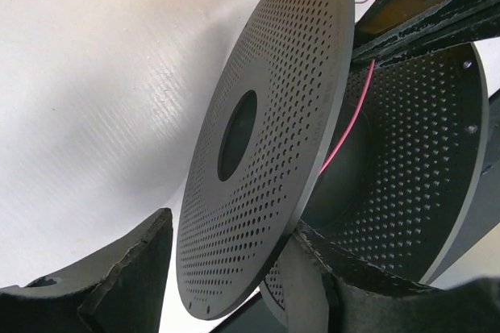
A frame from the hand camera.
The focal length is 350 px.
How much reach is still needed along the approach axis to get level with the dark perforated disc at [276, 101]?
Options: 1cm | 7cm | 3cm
3cm

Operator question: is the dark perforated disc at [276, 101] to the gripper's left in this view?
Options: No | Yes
No

